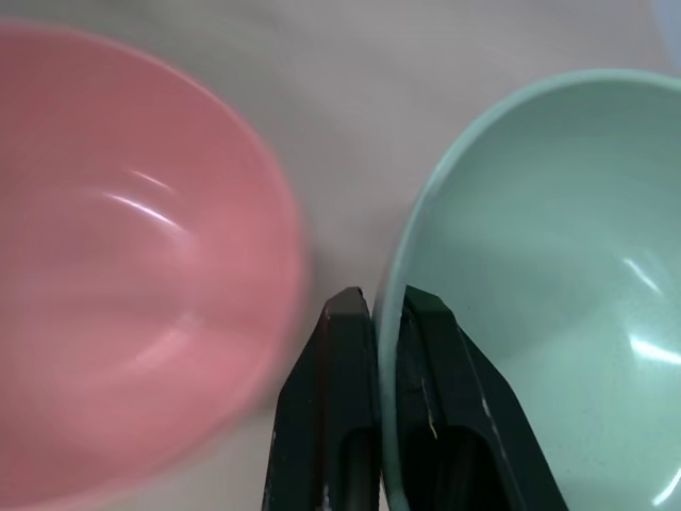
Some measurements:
Prompt: I want the one farther from the camera, point (638, 492) or point (369, 377). Tell me briefly.
Response: Point (638, 492), by depth.

Prompt: I want the one farther from the camera, point (568, 208) or point (395, 376). Tell me briefly.
Response: Point (568, 208), by depth.

Prompt: does point (578, 362) exceed 100 millimeters in distance from the camera
Response: yes

Prompt: please estimate depth for point (618, 218)
Answer in a sentence.
Response: Its depth is about 130 millimeters.

Prompt: Depth to point (659, 422), please. Tell me briefly.
Response: Roughly 130 millimeters from the viewpoint.

Prompt: Give an estimate of the distance between point (659, 422) and point (395, 376). Answer in a sentence.
Response: It comes to 114 millimeters.

Prompt: Distance of point (638, 492) relative to point (618, 218)? Answer in a sentence.
Response: They're about 83 millimeters apart.

Prompt: How far is point (369, 377) to point (568, 208)? Tell me briefly.
Response: Around 96 millimeters.

